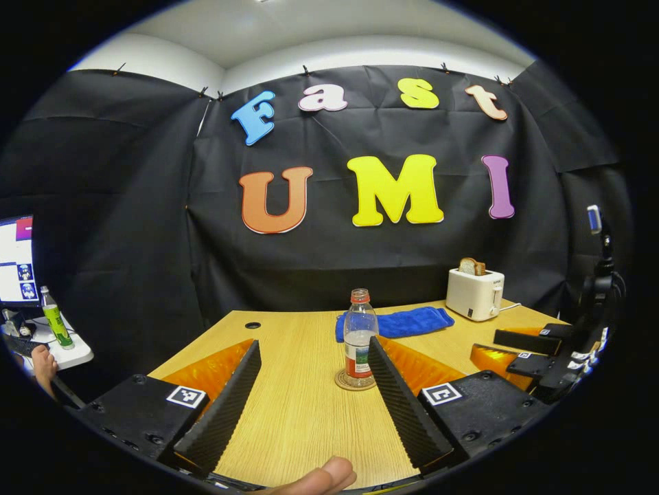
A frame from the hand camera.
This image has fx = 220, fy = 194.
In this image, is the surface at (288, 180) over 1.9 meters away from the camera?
nope
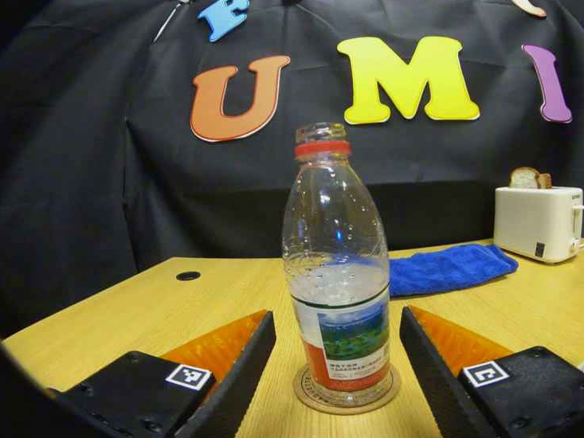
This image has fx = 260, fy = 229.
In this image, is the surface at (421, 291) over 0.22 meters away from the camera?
yep
